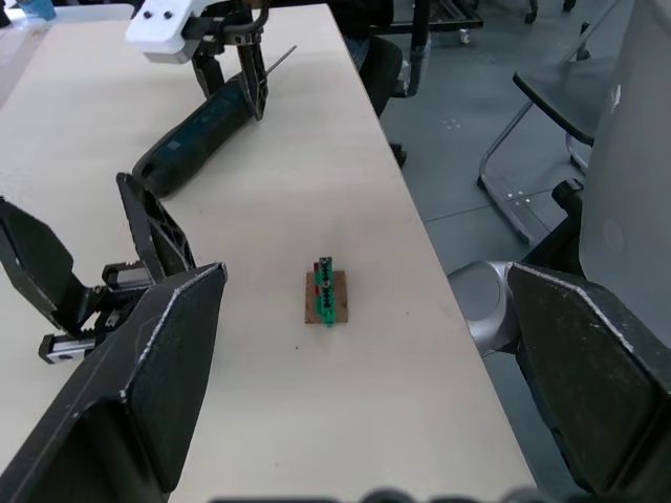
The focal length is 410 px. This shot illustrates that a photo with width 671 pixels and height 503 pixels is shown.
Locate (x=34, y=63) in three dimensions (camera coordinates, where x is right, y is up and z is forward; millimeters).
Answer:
(-386, 242, 519)

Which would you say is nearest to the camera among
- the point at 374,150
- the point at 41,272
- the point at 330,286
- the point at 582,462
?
the point at 582,462

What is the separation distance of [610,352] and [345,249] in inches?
9.64

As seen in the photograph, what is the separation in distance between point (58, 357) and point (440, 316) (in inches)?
8.61

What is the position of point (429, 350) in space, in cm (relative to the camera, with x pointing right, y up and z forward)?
(5.7, -6.1, 25.2)

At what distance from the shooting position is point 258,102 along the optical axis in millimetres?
392

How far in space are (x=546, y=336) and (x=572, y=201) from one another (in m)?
0.585

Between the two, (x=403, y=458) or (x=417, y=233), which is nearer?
(x=403, y=458)

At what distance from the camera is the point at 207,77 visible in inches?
15.18

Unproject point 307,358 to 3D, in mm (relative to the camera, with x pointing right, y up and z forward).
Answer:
(-17, -66, 253)

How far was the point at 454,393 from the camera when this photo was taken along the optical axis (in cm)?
23.3

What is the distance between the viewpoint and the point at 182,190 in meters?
0.350

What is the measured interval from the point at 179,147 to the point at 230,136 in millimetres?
57

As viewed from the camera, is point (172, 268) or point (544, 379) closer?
point (544, 379)

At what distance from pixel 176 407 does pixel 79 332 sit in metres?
0.168

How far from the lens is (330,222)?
325mm

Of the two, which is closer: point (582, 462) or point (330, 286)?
point (582, 462)

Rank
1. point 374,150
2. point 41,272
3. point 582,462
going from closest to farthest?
point 582,462, point 41,272, point 374,150

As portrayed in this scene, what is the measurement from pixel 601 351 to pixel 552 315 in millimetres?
14

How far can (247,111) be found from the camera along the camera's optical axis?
15.47 inches

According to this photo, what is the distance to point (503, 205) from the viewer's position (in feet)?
4.092

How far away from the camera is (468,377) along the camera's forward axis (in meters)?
0.238

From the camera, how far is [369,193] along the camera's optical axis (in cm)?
34.6
